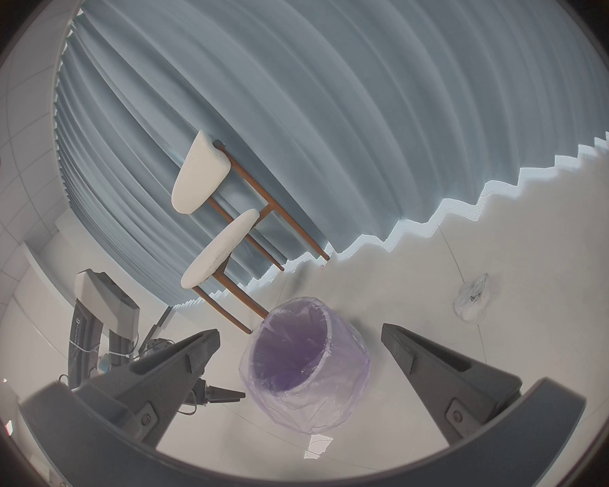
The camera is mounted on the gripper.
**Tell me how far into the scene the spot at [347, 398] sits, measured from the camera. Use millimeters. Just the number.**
248

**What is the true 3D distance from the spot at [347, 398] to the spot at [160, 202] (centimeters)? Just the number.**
124.6

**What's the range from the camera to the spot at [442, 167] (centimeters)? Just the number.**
48.9

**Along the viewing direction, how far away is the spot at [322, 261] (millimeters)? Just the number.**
899

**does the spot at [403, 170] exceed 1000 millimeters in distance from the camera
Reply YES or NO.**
NO

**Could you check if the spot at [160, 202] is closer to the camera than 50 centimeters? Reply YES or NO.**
NO

